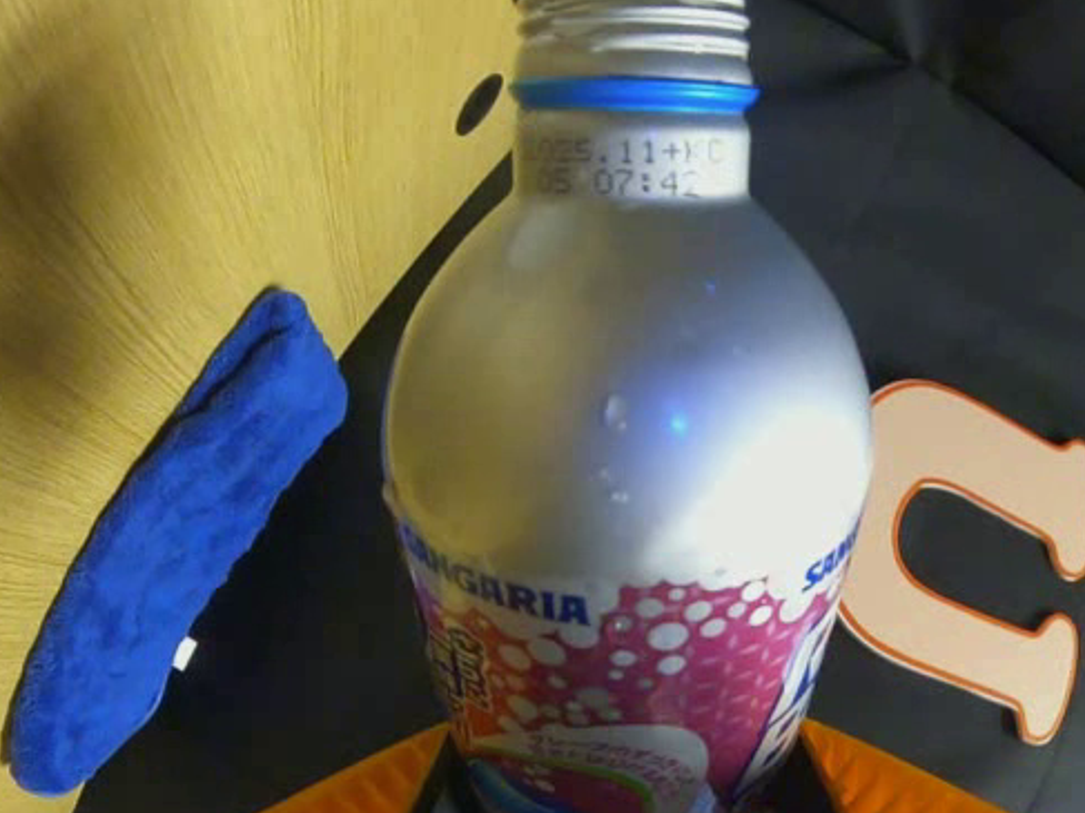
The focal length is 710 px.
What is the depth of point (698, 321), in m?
0.073
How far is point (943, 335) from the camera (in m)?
0.656
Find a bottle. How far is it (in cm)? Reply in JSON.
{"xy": [629, 435], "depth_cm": 7.1}
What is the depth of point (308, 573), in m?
0.445
